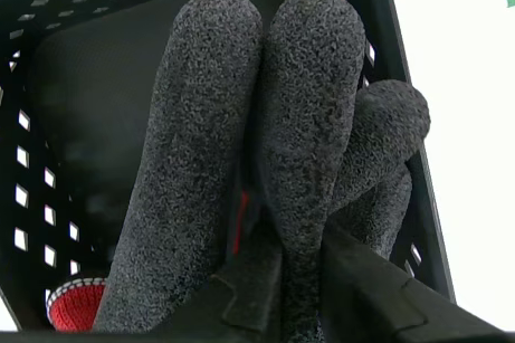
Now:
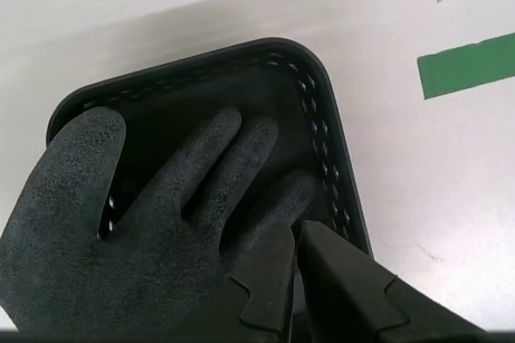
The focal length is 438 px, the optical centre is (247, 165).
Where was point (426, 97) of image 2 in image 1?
[510, 3]
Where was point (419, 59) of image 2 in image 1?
out of view
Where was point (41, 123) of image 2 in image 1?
out of view
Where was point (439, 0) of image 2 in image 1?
out of view
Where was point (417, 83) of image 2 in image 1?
out of view
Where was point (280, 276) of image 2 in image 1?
on the gripper
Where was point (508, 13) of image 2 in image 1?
out of view
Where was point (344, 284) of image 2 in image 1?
on the gripper
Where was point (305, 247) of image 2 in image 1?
on the gripper
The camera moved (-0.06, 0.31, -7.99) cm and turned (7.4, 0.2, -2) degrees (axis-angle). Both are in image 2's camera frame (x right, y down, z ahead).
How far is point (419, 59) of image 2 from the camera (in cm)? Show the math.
In image 1: out of view, so can't triangulate
Depth ~ 25.0 cm
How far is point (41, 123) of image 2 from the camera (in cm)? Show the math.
In image 1: out of view, so can't triangulate
Depth ~ 24.7 cm
